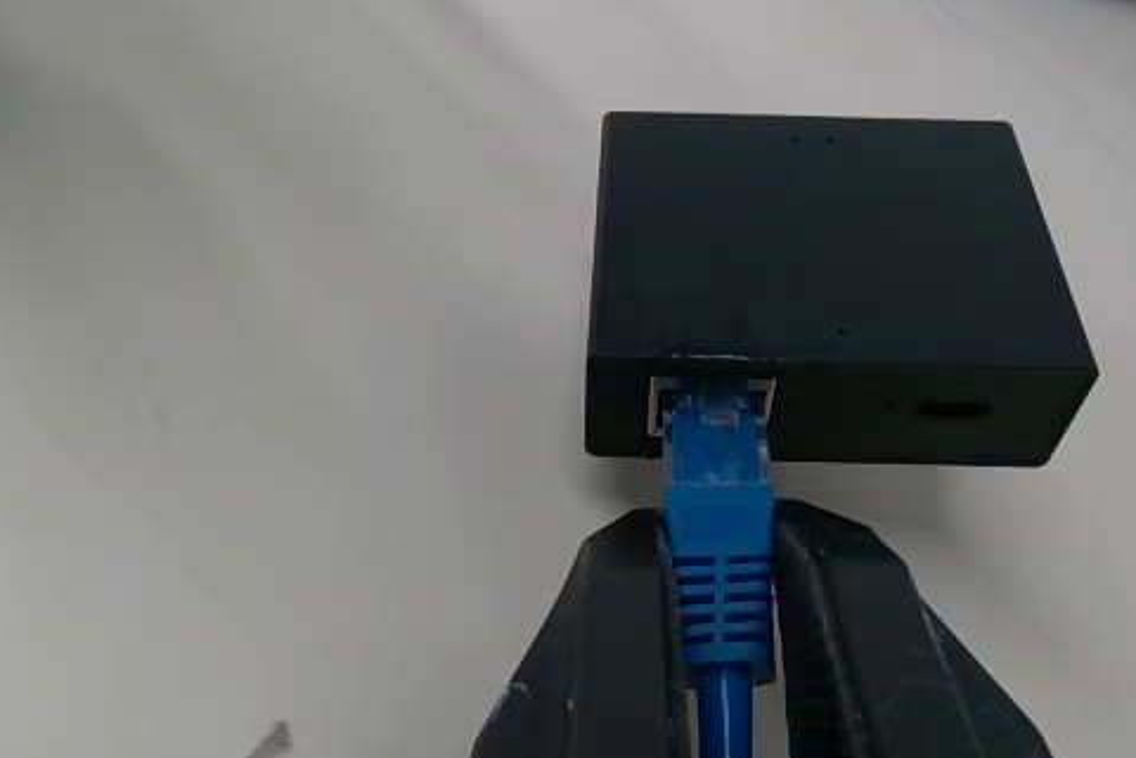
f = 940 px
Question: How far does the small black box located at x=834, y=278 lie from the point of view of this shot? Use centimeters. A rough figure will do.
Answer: Roughly 11 centimeters.

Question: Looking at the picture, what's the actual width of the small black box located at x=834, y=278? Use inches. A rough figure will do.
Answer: Close to 2 inches.

